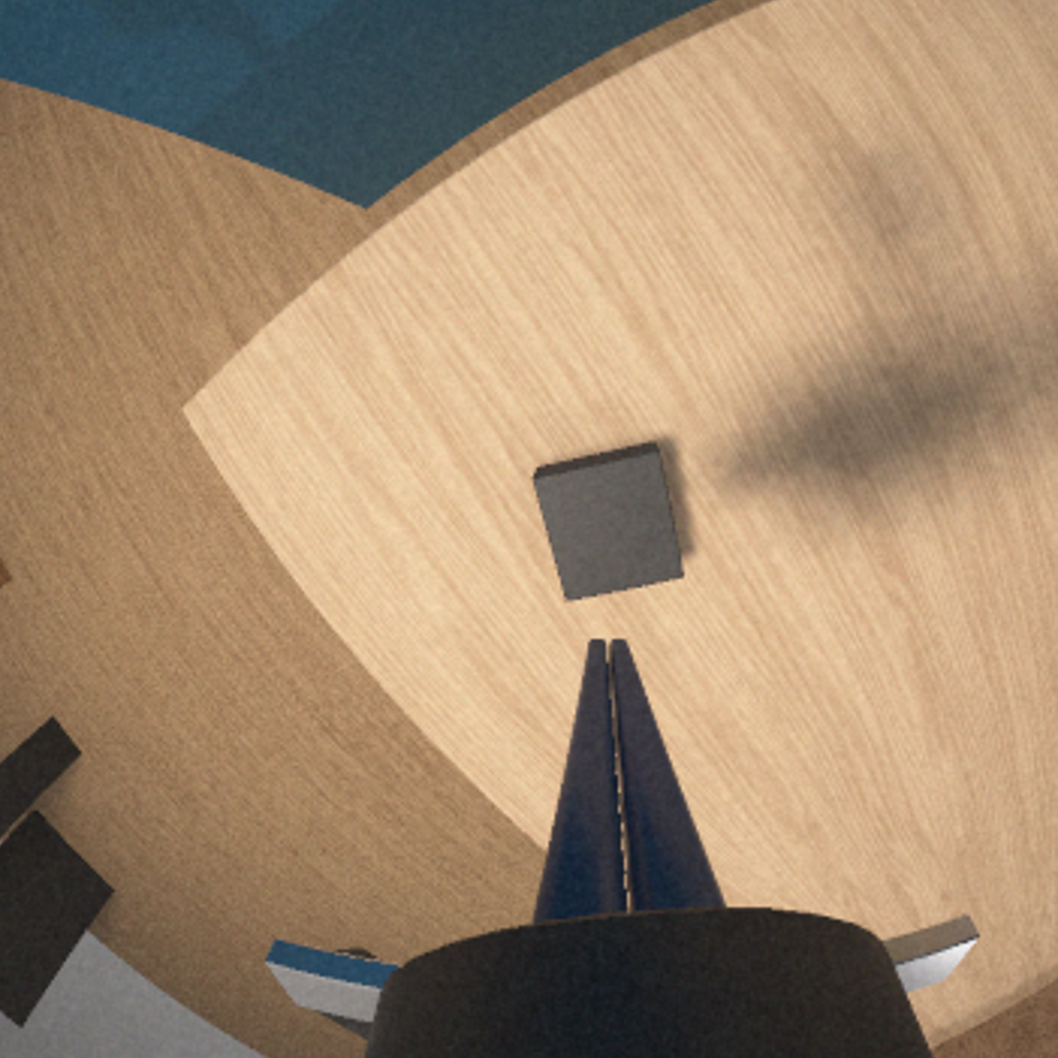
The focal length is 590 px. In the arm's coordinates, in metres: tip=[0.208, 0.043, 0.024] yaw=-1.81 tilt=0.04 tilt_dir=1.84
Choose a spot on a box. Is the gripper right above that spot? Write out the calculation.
Box: at (610, 519)
Where the gripper would land: (604, 534)
Offset right in the image ≈ 0.002 m
Offset up in the image ≈ 0.008 m
Image right, in the arm's axes = (cos(yaw), sin(yaw)) = (cos(-1.81), sin(-1.81)) = (-0.237, -0.972)
Image up, in the arm's axes = (-sin(yaw), cos(yaw)) = (0.972, -0.237)
Move = offset right · image right + offset up · image up = 0.002 · (-0.237, -0.972) + 0.008 · (0.972, -0.237) = (0.007, -0.004) m
Target = tip + move = (0.208, 0.043) + (0.007, -0.004) = (0.215, 0.039) m
Length of the move = √(0.007² + (-0.004)²) = 0.008 m
Lined up (within 0.02 m)? 0.008 < 0.02, so yes
